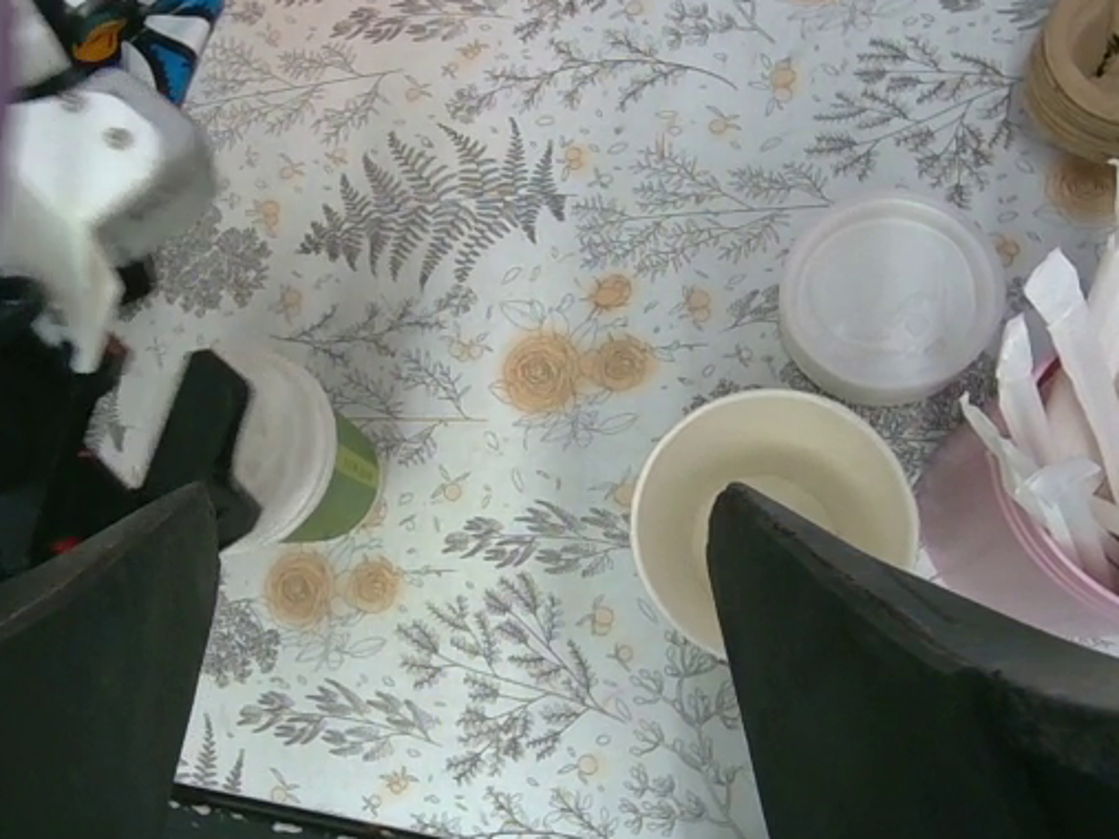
Q: Not the length, the width: how wide is the round embossed white plastic lid?
[A] 64 mm [B] 141 mm [C] 95 mm
A: C
Q: Could you figure out which of the cup located at <771, 438> and the round embossed white plastic lid is farther away?
[A] the round embossed white plastic lid [B] the cup
A: A
